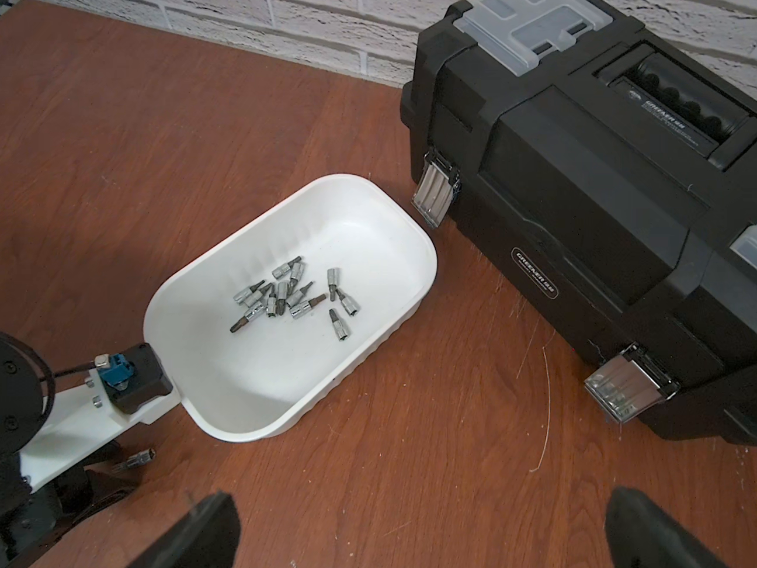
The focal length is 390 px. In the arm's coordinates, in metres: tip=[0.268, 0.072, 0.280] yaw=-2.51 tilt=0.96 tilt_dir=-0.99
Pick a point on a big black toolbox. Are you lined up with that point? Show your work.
Big black toolbox: pixel (726, 267)
Where the gripper would land if lowered vertically: (403, 518)
Offset right in the image ≈ 0.196 m
Offset up in the image ≈ 0.132 m
Image right, in the arm's axes = (cos(yaw), sin(yaw)) = (cos(-2.51), sin(-2.51)) = (-0.807, -0.590)
Image up, in the arm's axes = (-sin(yaw), cos(yaw)) = (0.590, -0.807)
Move = offset right × image right + offset up × image up = 0.196 × (-0.807, -0.590) + 0.132 × (0.590, -0.807) = (-0.080, -0.222) m
Goal = tip + move = (0.268, 0.072) + (-0.080, -0.222) = (0.188, -0.150) m
Distance to move = √((-0.080)² + (-0.222)²) = 0.236 m
Lined up (within 0.02 m)? 0.236 ≥ 0.02, so no
